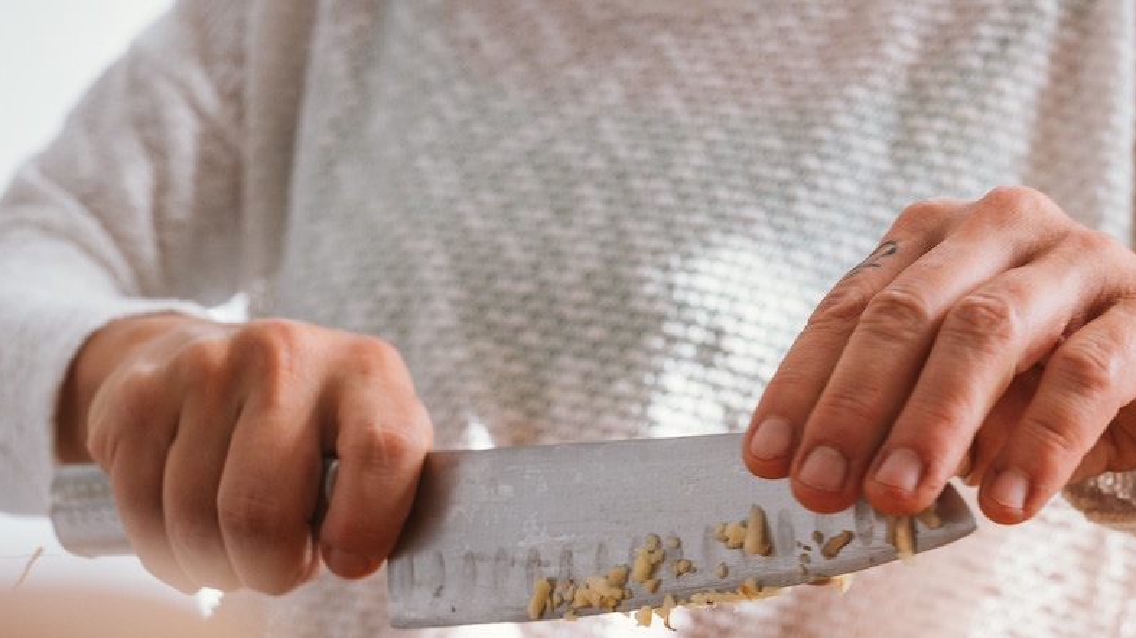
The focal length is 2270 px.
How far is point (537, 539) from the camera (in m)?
0.82
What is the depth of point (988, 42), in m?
1.17
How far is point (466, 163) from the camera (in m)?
1.17
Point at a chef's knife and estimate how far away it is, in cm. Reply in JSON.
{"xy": [585, 531], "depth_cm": 80.9}
